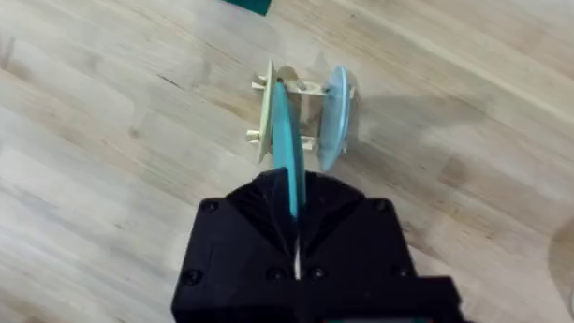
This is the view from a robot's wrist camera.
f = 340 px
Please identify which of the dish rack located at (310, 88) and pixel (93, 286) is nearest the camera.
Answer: Looks like the dish rack located at (310, 88).
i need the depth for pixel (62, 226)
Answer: Depth: 48 centimeters.
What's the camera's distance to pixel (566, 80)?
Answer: Maybe 41 centimeters.
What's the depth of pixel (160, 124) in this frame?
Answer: Roughly 45 centimeters.
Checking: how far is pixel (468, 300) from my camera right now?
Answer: 45 centimeters, roughly.
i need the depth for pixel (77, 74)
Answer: 46 centimeters, roughly.
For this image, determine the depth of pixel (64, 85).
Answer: 46 centimeters or so.
